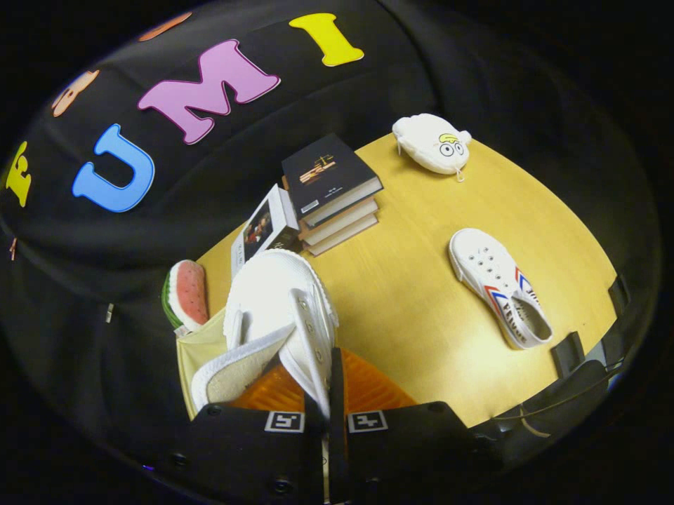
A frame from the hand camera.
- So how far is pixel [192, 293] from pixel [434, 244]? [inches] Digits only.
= 25.9
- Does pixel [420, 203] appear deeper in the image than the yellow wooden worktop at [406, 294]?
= yes
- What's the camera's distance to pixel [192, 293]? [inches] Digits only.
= 22.9
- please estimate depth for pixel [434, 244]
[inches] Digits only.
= 15.6
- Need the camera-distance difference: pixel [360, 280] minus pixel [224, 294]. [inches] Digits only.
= -7.6
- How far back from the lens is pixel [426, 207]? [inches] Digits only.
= 17.5
